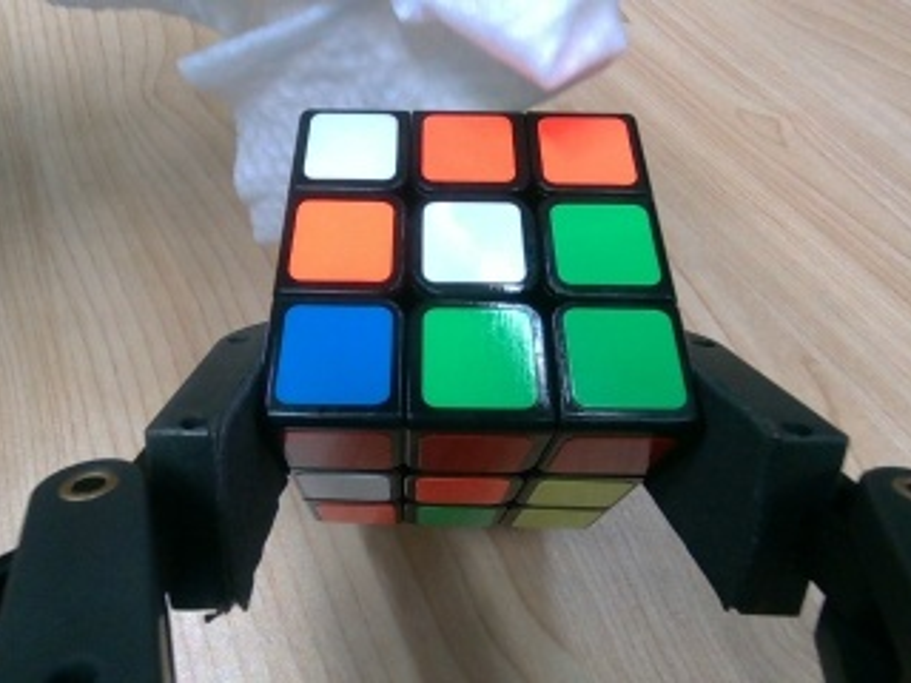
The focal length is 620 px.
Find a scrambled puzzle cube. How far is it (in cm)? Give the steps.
Position in the image: (482, 405)
Opposite edges: (271, 318), (678, 318)
Size in pixels = 678 − 271 = 407 px
Real size ≈ 4.9 cm
Distance from the camera = focal length × real size ÷ size in pixels = 620 × 4.9 ÷ 407 = 7.5 cm
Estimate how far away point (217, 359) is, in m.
0.08
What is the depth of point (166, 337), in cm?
17.1
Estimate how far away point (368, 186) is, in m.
0.08
